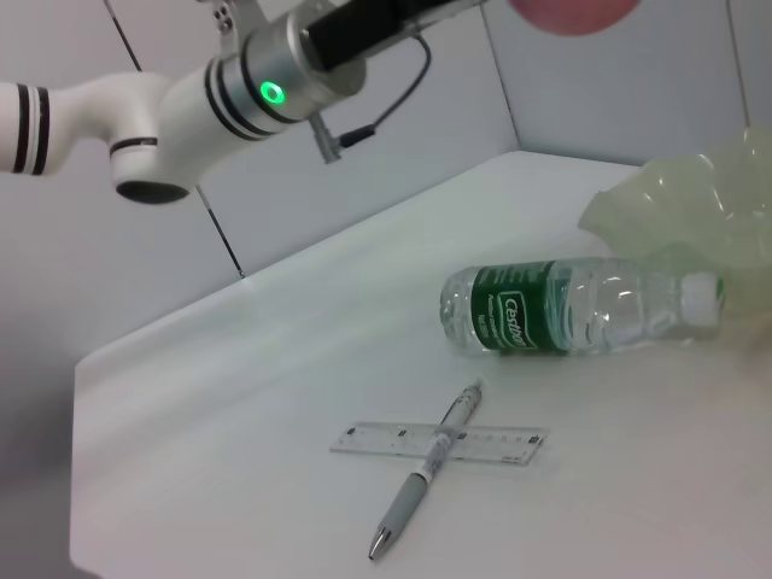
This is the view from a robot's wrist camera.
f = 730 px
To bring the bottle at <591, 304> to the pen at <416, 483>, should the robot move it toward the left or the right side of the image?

left

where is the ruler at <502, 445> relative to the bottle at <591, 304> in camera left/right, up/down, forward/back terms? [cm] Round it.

6 to the left; 8 down; 3 back

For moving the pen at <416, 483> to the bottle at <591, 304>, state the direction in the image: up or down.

up

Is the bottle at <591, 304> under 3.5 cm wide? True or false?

false

